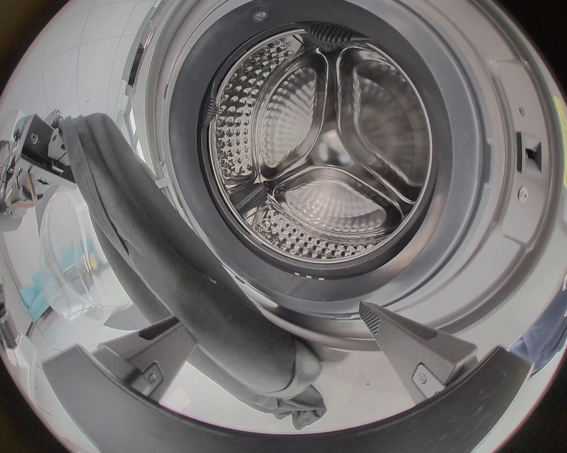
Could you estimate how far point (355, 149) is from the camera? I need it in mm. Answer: About 296 mm.
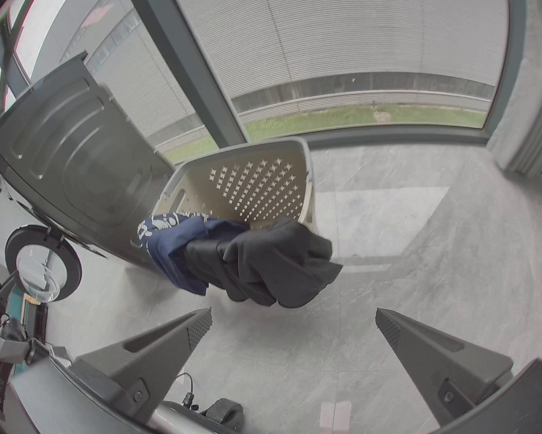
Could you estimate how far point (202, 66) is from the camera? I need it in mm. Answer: About 600 mm.
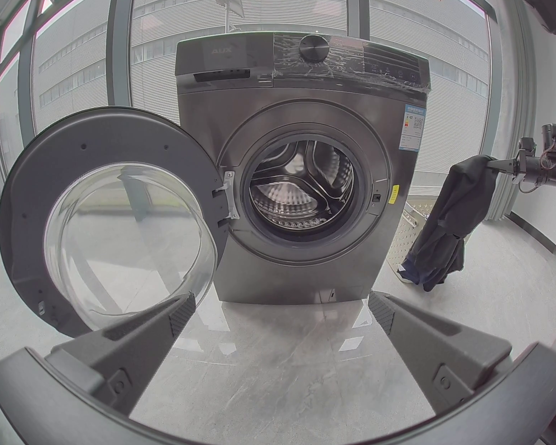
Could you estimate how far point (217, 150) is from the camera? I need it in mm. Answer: About 396 mm.
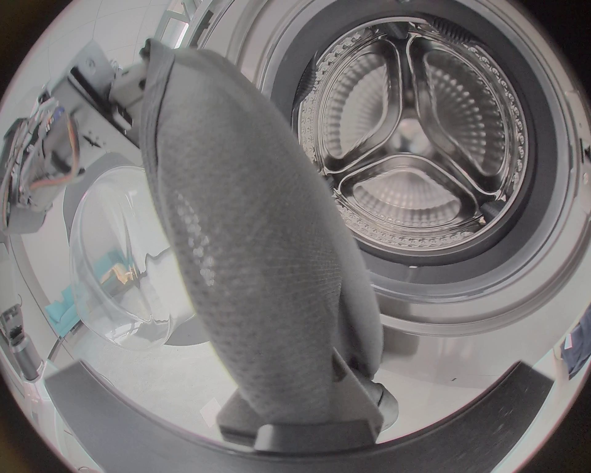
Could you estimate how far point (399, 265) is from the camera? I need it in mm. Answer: About 195 mm.
